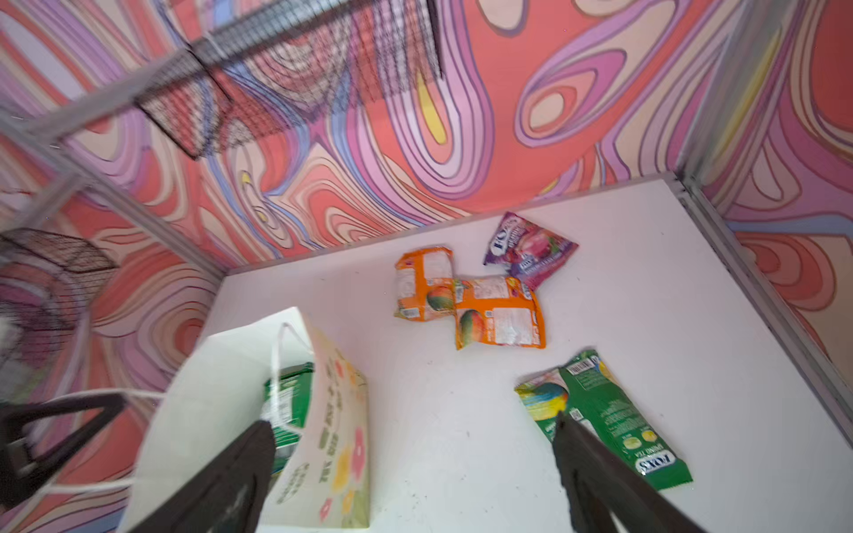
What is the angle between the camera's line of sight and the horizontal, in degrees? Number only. 51
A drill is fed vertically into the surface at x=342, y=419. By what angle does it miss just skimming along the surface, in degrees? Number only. 10
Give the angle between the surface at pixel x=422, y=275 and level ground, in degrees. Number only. 10
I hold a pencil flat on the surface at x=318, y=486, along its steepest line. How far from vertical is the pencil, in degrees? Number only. 0
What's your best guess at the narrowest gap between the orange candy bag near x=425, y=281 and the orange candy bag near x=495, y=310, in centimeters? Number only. 1.4
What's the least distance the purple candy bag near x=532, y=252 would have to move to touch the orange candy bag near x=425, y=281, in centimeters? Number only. 6.2
